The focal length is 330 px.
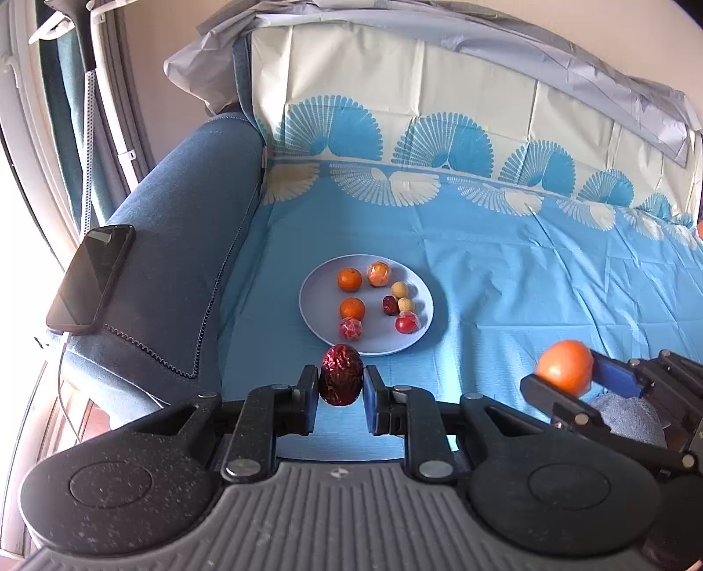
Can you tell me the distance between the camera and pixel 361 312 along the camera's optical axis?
0.443 m

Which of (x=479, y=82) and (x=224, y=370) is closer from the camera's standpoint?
(x=224, y=370)

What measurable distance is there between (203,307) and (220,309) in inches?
2.14

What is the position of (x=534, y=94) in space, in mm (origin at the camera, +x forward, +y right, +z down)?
(597, 480, -496)

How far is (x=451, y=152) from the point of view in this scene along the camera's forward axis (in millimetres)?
710

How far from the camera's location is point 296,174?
71.5cm

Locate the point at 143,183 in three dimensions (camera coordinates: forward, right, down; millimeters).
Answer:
(432, -317, -175)

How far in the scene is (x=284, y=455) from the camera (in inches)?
13.01

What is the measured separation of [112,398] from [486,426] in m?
0.376

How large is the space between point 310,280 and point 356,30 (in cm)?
56.4

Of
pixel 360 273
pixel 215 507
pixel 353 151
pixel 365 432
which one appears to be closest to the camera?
pixel 215 507

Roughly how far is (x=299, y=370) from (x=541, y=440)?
13.87 inches

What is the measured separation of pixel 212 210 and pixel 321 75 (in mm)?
409

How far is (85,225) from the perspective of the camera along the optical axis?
575 mm

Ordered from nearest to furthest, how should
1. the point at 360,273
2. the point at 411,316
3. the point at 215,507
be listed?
the point at 215,507, the point at 411,316, the point at 360,273

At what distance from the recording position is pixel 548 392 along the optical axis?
0.135m

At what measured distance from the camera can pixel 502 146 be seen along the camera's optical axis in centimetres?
69.1

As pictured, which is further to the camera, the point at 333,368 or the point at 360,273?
the point at 360,273

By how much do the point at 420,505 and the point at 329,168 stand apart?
0.754 meters

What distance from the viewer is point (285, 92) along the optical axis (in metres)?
0.619

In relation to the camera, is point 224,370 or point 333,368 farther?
point 224,370

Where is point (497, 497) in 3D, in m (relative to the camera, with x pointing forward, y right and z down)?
(0.047, 0.029, 0.038)

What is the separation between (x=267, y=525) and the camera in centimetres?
4.4
